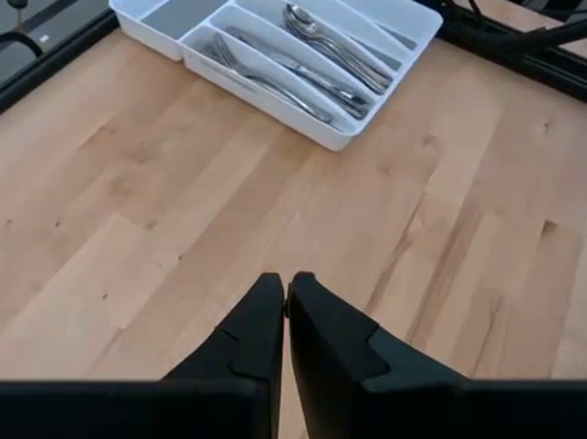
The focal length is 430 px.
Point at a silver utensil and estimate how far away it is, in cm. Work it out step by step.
Pixel: (345, 95)
Edges: (248, 32), (368, 112)
Apparent size = √((368 - 248)² + (112 - 32)²) = 144 px
Physical size ≈ 20.2 cm
Distance = focal length · physical size / apparent size = 430 · 20.2 / 144 = 60.3 cm
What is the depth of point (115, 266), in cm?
44.4
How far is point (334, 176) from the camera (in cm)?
52.5
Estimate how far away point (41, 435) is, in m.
0.037
